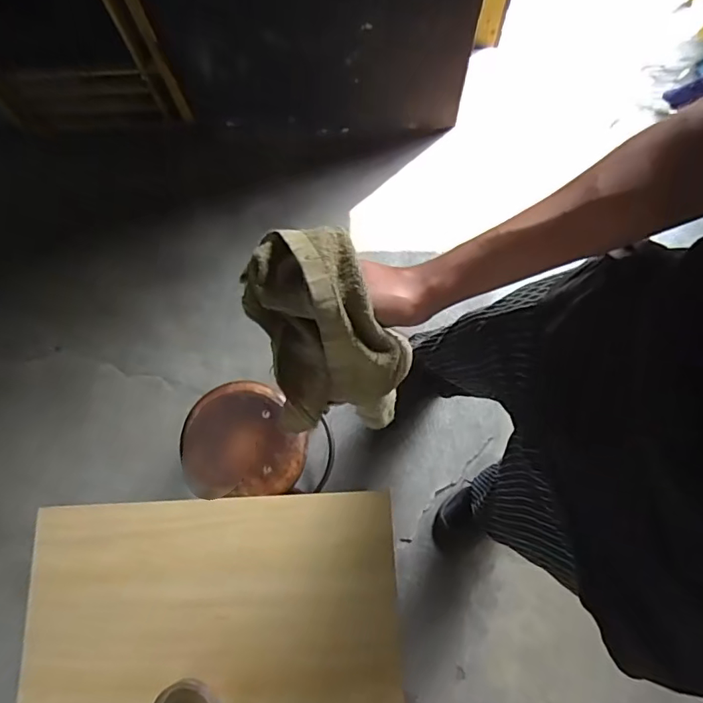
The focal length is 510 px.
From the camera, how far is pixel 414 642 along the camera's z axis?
4.105 ft

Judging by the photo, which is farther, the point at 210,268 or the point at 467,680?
the point at 210,268

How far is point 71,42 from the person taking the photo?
1378 millimetres

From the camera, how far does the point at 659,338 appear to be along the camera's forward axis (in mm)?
351

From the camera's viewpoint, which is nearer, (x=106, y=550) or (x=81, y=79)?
(x=106, y=550)

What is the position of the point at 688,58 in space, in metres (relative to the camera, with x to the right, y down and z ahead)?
(1.123, -0.977, 1.713)

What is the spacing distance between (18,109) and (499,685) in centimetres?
199.9

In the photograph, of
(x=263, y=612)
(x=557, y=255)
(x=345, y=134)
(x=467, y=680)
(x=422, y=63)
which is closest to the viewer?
(x=557, y=255)

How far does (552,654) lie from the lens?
4.273ft

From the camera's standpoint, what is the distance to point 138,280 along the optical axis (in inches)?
62.98

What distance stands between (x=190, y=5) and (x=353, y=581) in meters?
1.29

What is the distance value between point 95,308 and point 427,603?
1.25m

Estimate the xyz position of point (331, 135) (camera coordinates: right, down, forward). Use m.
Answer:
(-0.060, -0.666, 1.586)

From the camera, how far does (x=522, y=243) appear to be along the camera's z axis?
380mm

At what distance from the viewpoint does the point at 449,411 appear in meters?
1.41

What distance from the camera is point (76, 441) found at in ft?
4.67

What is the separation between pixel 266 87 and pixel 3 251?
891 mm

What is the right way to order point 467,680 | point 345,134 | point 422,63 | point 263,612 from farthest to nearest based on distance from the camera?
point 345,134, point 422,63, point 467,680, point 263,612

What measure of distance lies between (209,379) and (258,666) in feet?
2.67

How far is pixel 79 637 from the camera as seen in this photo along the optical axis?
0.82 meters

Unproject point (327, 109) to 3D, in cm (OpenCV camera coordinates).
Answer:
(-7.1, -70.8, 150.6)

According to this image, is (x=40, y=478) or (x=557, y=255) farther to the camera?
(x=40, y=478)

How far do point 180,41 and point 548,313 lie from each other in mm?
1258
